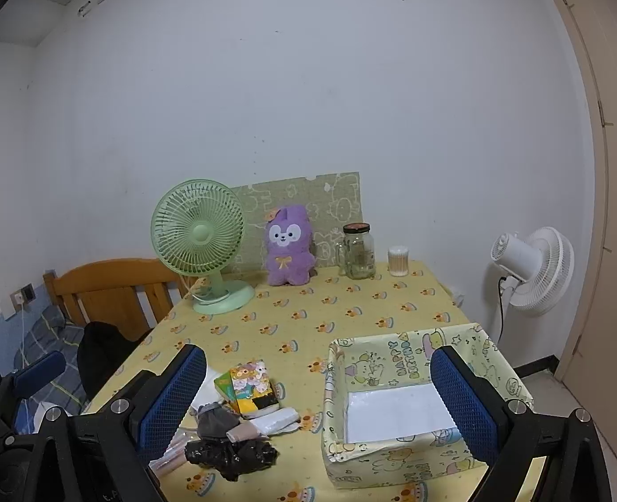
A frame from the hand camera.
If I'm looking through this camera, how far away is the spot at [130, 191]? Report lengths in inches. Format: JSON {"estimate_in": 31.3}
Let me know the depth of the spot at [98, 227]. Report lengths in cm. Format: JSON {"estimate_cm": 83.7}
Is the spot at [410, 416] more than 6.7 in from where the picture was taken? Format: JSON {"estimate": true}
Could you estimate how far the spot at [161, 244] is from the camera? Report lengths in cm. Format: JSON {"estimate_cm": 52.7}
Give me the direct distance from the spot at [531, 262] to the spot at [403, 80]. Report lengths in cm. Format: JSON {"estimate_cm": 64.9}
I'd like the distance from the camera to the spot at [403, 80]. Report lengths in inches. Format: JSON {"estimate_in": 26.2}
